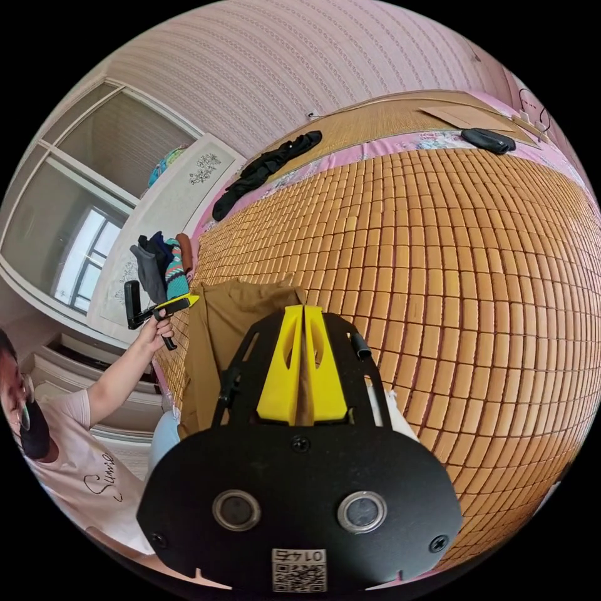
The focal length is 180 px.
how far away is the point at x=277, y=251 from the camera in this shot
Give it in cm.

Approximately 40.2 cm.

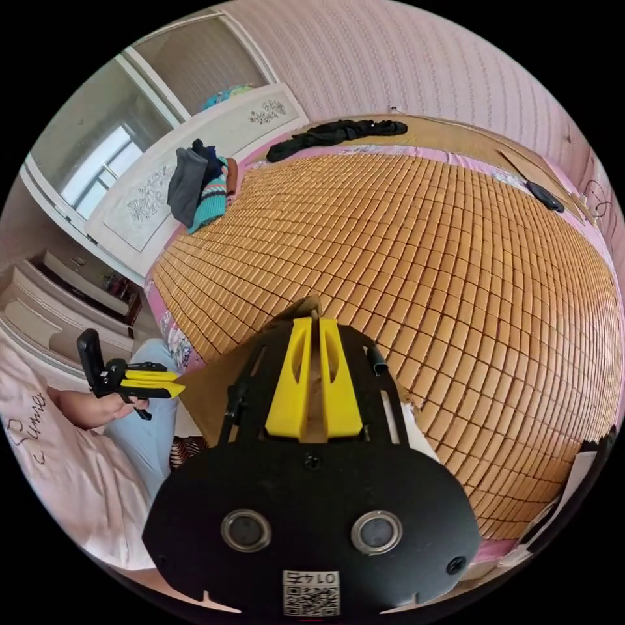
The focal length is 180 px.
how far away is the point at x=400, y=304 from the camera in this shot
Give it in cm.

Approximately 25.3 cm.

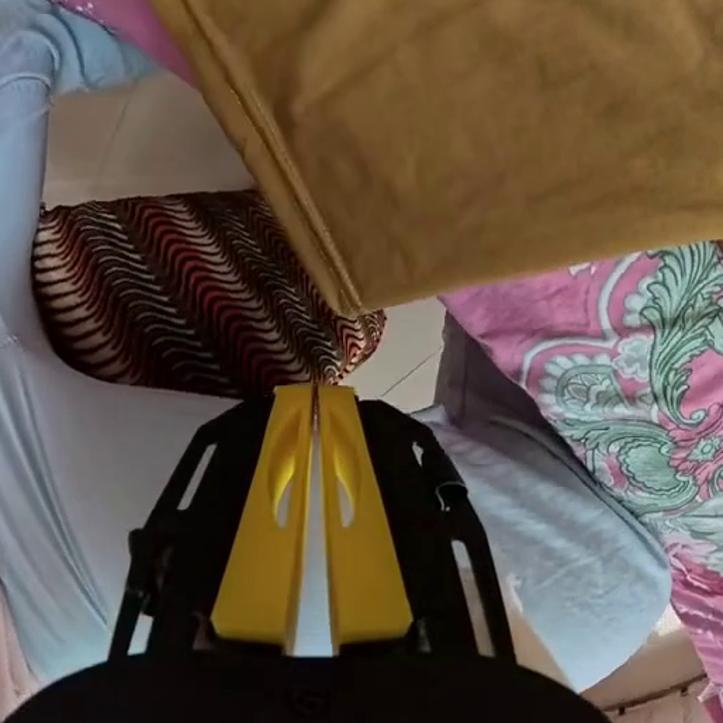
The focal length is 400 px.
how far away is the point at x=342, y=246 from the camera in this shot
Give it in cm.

Approximately 16.2 cm.

